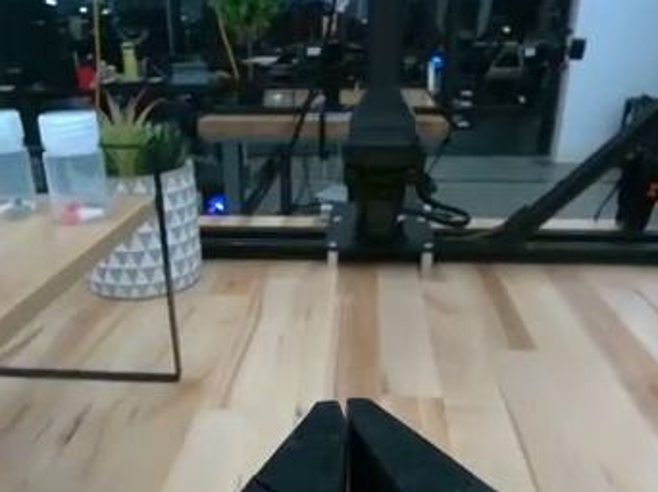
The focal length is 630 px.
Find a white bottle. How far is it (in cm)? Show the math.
Location: (74, 160)
Edge pixels: (66, 111), (83, 219)
Size in pixels = sqrt((83 - 66)^2 + (219 - 111)^2) = 109 px
True size ≈ 6.1 cm
Distance from the camera = focal length * true size / size in pixels = 630 * 6.1 / 109 = 35.3 cm
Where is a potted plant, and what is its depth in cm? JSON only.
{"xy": [143, 143], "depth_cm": 60.4}
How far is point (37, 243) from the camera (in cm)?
33.6
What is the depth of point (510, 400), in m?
0.45
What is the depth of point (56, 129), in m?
0.35
